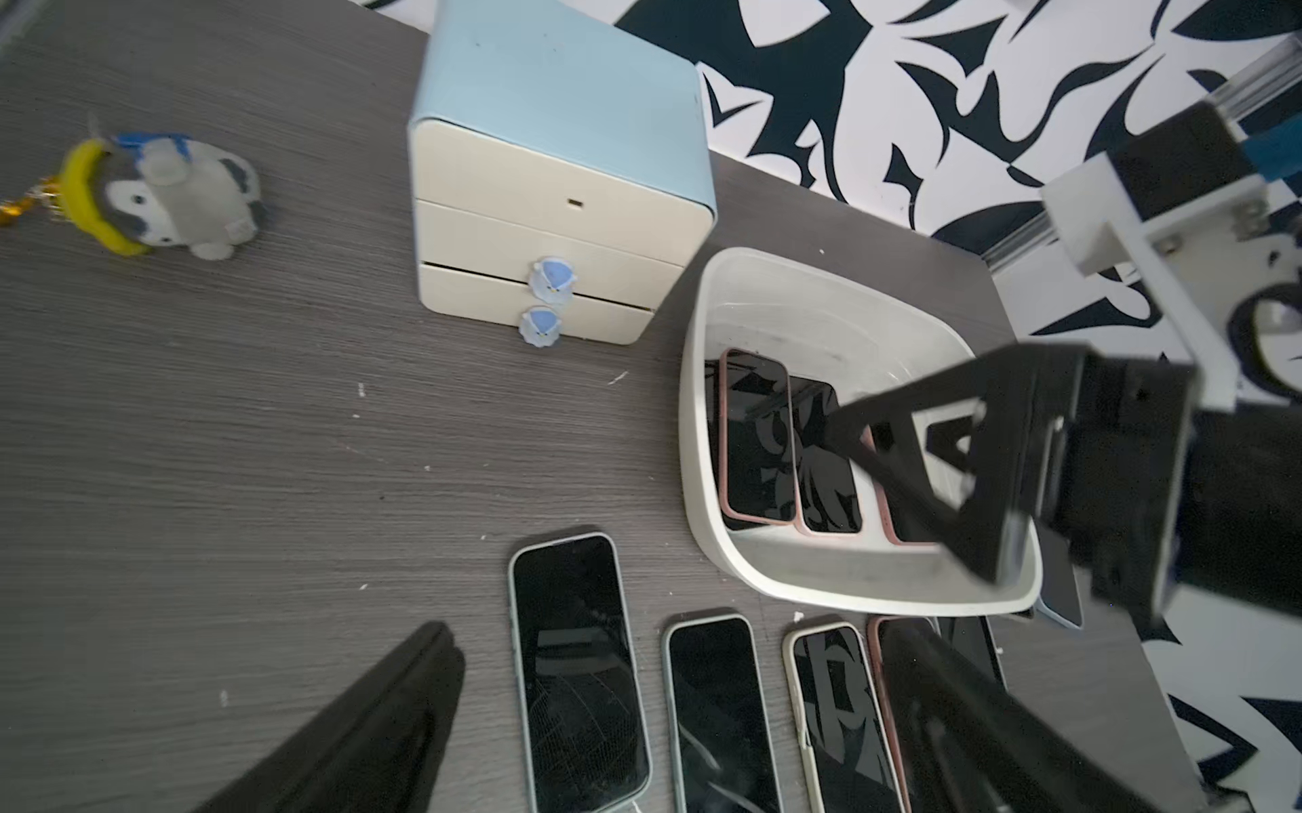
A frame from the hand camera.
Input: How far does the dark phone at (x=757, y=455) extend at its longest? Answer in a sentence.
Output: The overall length of the dark phone at (x=757, y=455) works out to 14.8 centimeters.
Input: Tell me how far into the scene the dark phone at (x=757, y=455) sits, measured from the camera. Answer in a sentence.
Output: Measured from the camera, the dark phone at (x=757, y=455) is 39.8 centimeters away.
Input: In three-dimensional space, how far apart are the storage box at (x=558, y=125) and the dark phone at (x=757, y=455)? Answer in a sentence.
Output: Measured point to point, the storage box at (x=558, y=125) and the dark phone at (x=757, y=455) are 27.8 centimeters apart.
